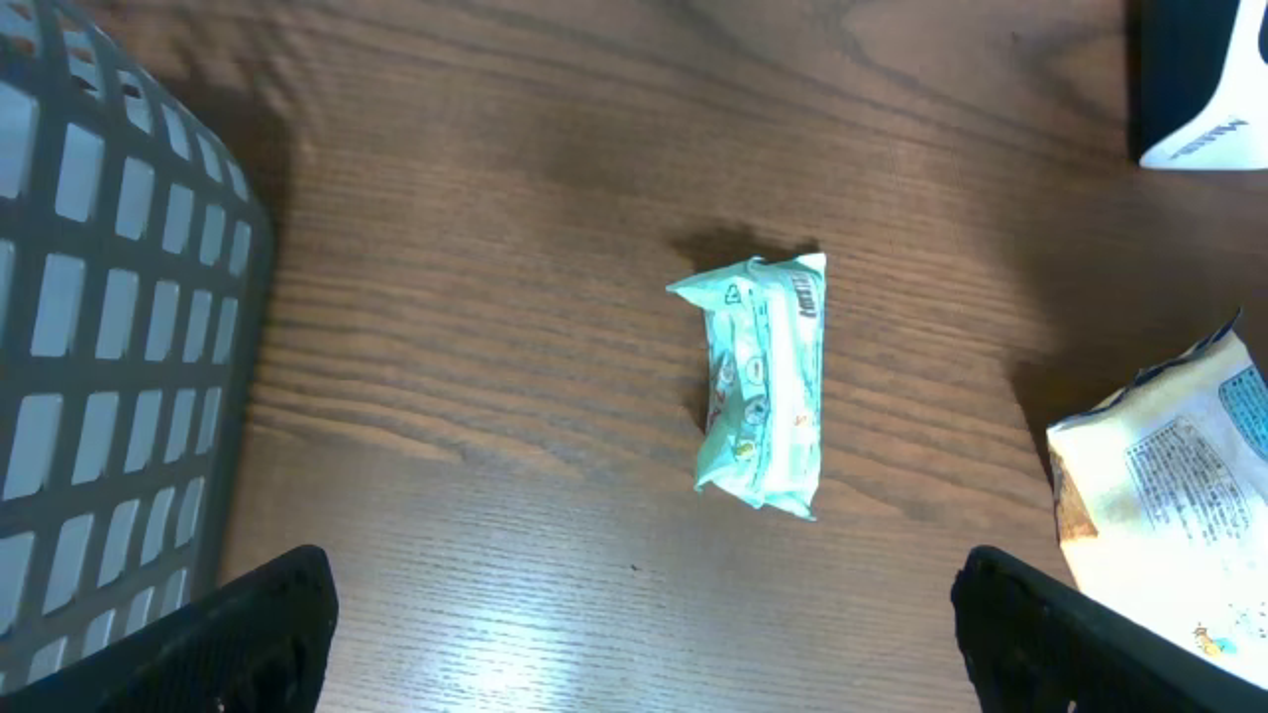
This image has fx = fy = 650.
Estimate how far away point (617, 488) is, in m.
0.32
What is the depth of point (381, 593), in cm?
30.5
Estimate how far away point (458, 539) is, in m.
0.31
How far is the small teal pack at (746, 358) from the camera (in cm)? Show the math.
Real size ≈ 10.7 cm
Opposite edges: (746, 262), (746, 502)
Size in pixels = 502 − 262 = 240 px
Depth = focal length × real size / size in pixels = 650 × 10.7 / 240 = 29.0 cm
